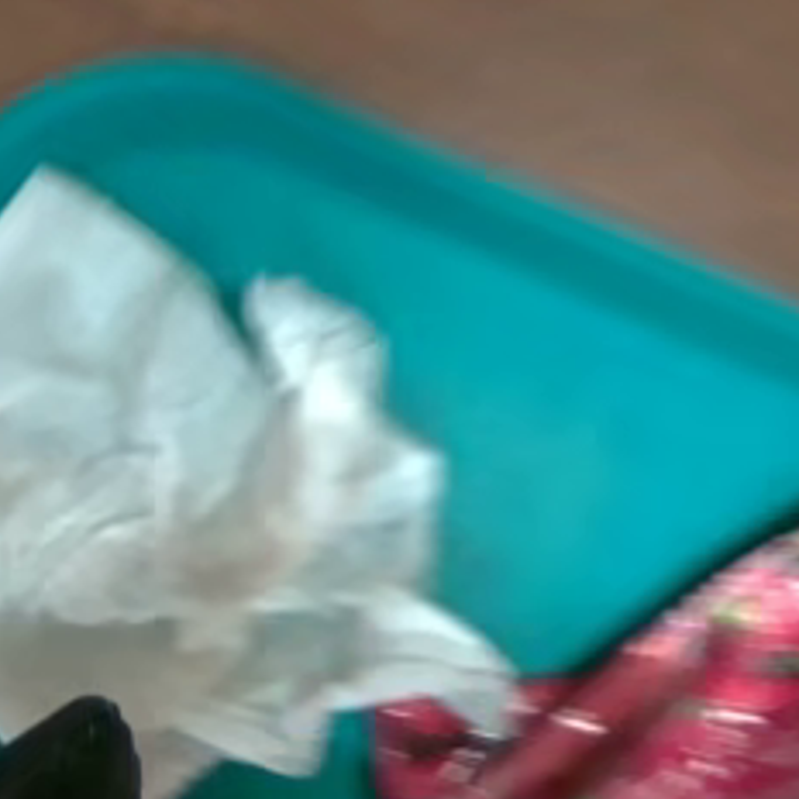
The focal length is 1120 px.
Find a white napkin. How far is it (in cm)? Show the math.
Pixel: (198, 494)
Endpoints: (99, 196), (258, 763)
Size in pixels = sqrt((258 - 99)**2 + (763 - 196)**2) = 589 px
True size ~ 10.8 cm
Distance = focal length * true size / size in pixels = 1120 * 10.8 / 589 = 20.5 cm
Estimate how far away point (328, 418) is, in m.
0.19
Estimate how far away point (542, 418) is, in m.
0.23
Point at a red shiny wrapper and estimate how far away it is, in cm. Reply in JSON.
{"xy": [659, 762], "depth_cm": 21.0}
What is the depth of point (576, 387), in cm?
23.7
